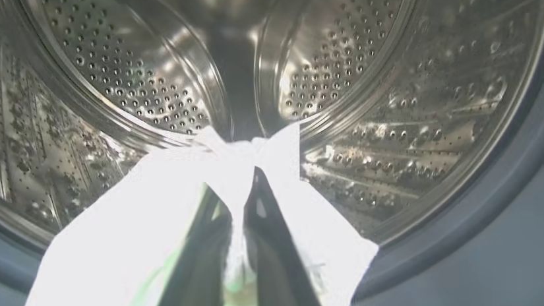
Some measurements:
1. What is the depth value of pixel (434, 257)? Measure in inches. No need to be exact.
Its depth is about 7 inches.
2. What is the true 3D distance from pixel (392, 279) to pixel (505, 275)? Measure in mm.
It's about 60 millimeters.
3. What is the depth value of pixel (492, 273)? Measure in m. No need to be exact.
Depth: 0.16 meters.
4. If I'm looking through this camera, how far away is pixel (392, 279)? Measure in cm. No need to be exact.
Roughly 20 centimeters.
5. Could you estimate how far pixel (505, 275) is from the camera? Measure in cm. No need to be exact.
Close to 15 centimeters.
